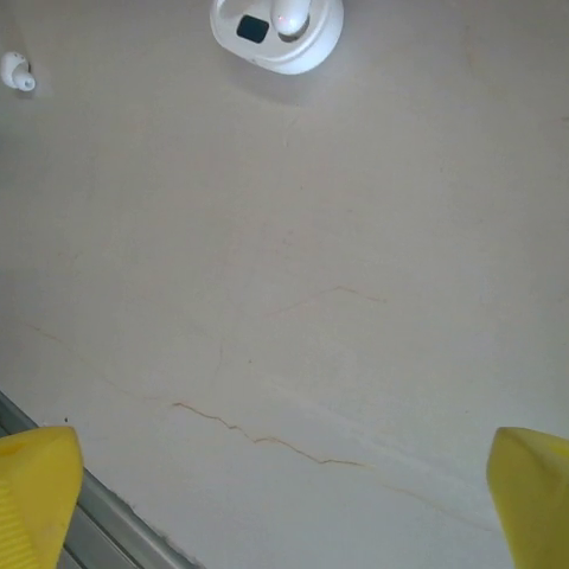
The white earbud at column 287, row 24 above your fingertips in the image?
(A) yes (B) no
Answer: A
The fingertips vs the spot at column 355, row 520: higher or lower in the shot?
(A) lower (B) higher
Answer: B
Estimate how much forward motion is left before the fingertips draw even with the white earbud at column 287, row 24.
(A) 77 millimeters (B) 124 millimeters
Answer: B
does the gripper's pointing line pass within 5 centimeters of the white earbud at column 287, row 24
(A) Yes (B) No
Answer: B
